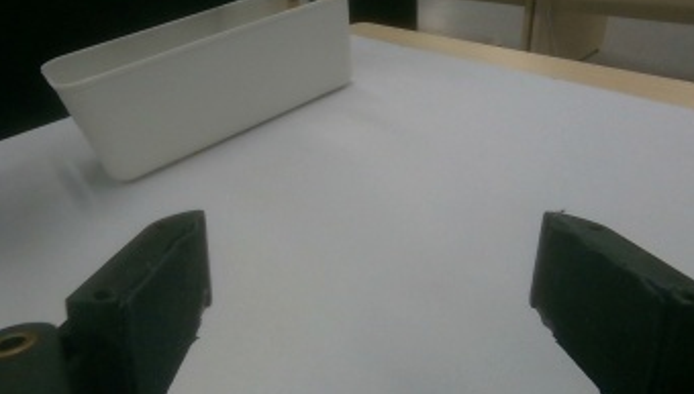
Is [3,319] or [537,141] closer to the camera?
[3,319]

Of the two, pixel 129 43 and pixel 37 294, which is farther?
pixel 129 43

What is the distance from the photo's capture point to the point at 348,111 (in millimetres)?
432

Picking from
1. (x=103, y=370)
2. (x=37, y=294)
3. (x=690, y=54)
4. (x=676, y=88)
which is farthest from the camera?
(x=690, y=54)

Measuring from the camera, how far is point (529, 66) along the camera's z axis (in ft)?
1.676

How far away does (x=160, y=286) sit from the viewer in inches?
2.87

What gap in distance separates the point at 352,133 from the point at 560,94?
0.189 metres

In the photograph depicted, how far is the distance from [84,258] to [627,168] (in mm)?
382

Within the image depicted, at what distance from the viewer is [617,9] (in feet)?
5.066

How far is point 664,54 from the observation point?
2.055 m

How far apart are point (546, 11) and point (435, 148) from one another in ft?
5.428

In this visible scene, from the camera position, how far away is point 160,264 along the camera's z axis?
0.242 feet

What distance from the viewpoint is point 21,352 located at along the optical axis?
0.058 m

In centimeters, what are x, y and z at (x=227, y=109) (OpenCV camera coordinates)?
(-10.8, -7.9, 39.9)

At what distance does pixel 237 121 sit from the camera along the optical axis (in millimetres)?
411

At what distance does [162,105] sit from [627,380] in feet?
1.196

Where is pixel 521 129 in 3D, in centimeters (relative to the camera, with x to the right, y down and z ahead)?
(14.2, -5.5, 36.6)
